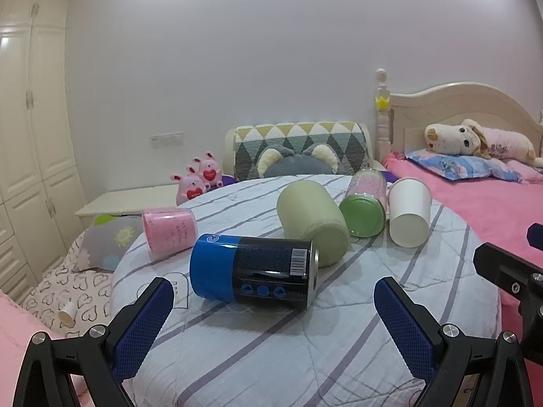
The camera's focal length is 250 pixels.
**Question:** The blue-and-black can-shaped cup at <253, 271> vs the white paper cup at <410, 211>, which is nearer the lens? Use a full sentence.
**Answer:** Weighing the blue-and-black can-shaped cup at <253, 271> against the white paper cup at <410, 211> for camera distance, the nearer is the blue-and-black can-shaped cup.

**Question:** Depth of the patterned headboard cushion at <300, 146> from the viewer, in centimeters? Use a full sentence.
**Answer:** Seen from the camera, the patterned headboard cushion at <300, 146> lies at a depth of 111.9 cm.

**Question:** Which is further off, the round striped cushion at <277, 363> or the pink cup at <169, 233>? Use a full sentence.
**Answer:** Checking the round striped cushion at <277, 363> against the pink cup at <169, 233>, the farther from the camera turns out to be the pink cup.

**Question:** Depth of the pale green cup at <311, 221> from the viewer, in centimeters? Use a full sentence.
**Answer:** Looking through the camera, the pale green cup at <311, 221> is about 25.3 cm away.

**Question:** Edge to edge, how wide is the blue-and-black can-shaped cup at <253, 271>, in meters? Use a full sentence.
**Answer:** For the blue-and-black can-shaped cup at <253, 271>, the width is 0.060 m.

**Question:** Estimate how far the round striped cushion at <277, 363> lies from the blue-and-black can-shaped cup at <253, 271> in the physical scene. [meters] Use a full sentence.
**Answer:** The estimated distance from the round striped cushion at <277, 363> to the blue-and-black can-shaped cup at <253, 271> is 0.078 m.

